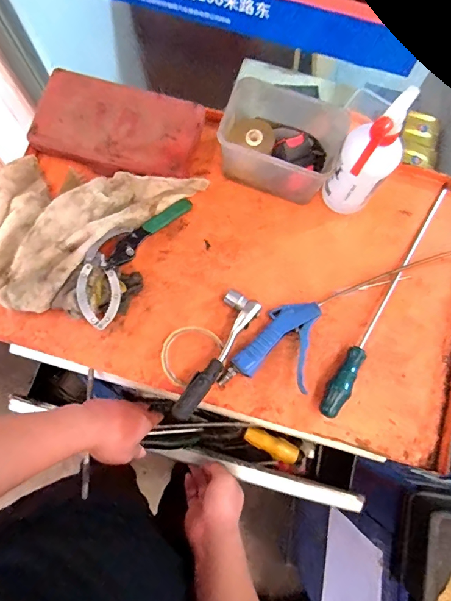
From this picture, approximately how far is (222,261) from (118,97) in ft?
0.954

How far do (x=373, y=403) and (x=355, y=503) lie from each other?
212mm

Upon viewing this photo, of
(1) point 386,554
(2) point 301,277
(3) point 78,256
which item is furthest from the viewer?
(1) point 386,554

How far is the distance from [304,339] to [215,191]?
26.4 centimetres

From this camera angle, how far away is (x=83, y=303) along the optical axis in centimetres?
50.0

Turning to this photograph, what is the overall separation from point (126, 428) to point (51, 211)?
0.309 meters

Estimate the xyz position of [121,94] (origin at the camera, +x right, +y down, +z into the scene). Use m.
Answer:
(-0.156, -0.308, 0.571)

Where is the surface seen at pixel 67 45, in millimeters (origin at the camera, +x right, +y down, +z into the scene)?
(-529, -854, 1274)

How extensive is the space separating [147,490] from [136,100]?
1.326 meters

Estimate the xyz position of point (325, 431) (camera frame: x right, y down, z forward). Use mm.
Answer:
(138, 181, 526)

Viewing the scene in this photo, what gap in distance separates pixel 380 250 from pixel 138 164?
383 mm

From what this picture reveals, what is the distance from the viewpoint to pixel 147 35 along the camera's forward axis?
136.9 cm

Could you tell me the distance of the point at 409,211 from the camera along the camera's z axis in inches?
23.11

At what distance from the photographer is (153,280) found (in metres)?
0.566

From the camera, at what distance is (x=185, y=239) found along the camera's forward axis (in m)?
0.583

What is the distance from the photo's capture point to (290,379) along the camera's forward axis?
0.541m

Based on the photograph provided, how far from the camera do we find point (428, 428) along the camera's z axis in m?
0.531

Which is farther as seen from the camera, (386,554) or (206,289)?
(386,554)

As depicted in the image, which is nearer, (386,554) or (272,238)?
(272,238)

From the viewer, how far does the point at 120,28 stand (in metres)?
1.334

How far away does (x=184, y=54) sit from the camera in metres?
1.420

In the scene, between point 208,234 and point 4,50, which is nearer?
point 208,234

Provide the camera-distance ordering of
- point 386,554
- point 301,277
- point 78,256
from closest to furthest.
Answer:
point 78,256 < point 301,277 < point 386,554
